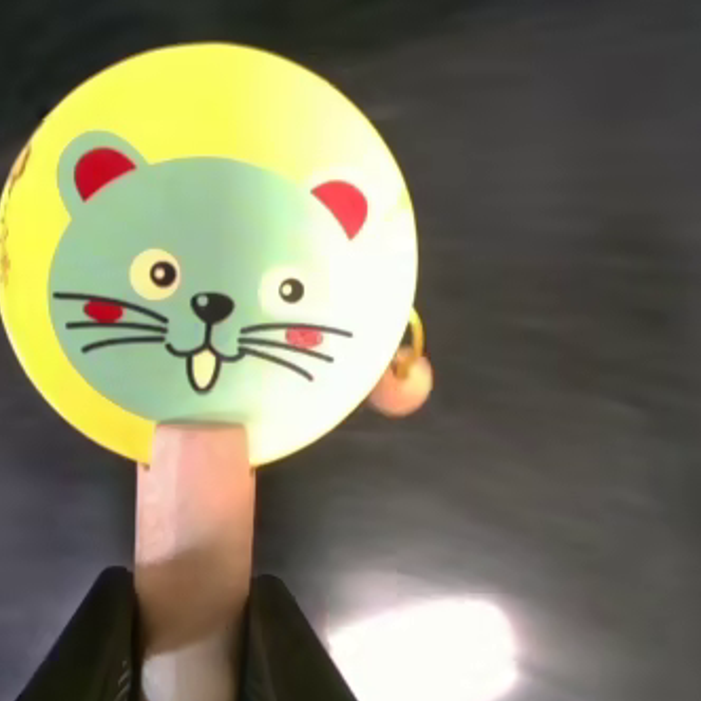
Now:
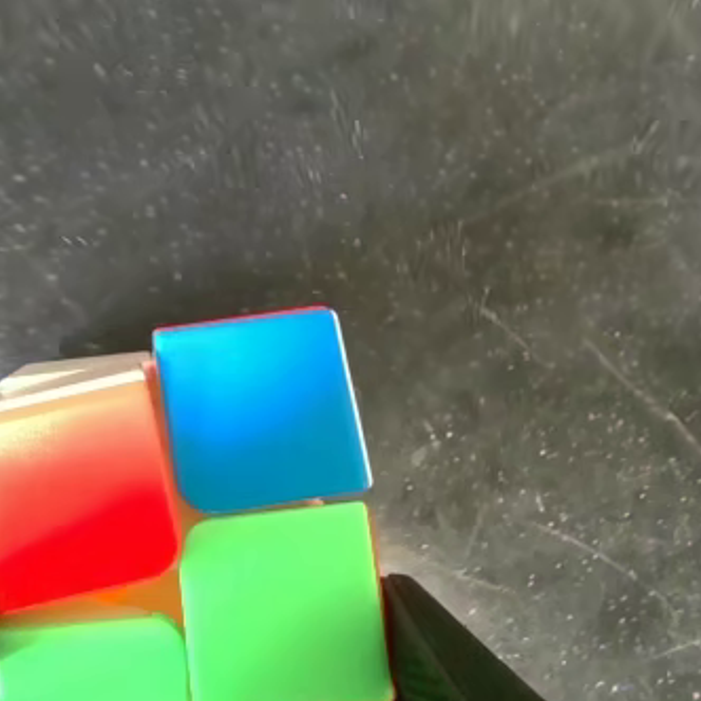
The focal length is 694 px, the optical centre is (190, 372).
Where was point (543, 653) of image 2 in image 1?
out of view
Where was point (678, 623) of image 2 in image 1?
out of view
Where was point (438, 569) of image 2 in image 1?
out of view
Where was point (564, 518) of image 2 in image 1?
out of view
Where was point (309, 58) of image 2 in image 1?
out of view
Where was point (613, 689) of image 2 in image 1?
out of view
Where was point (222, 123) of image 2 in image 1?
out of view
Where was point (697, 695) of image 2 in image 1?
out of view
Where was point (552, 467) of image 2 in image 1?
out of view
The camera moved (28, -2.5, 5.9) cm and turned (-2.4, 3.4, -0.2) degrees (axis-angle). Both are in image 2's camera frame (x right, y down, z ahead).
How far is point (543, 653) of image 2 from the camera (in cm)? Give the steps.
Same point in image 1: out of view, so can't triangulate
Depth by eye ≈ 13.9 cm
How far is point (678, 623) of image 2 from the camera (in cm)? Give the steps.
Same point in image 1: out of view, so can't triangulate
Depth by eye ≈ 13.9 cm
